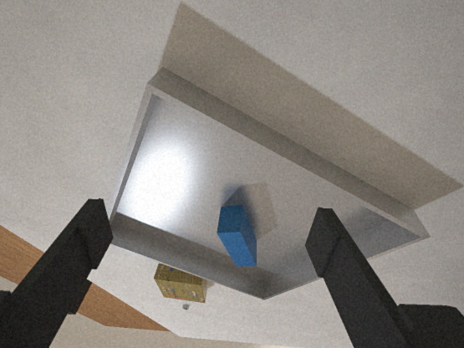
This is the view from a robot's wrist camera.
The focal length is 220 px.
To line the gripper up with the box near <180, 284> in its own frame, it must move 27.4 cm down.
Measured sideways from the fingers, the position of the spot at <138, 158> is 7.3 cm left.
Counting only the direction the gripper points, the box near <180, 284> is ahead of the jaw tips by 14.4 cm.
Measured in the wrist cam image, the block near <237, 235>'s vertical distance from the end effector's aim line is 9.8 cm down.
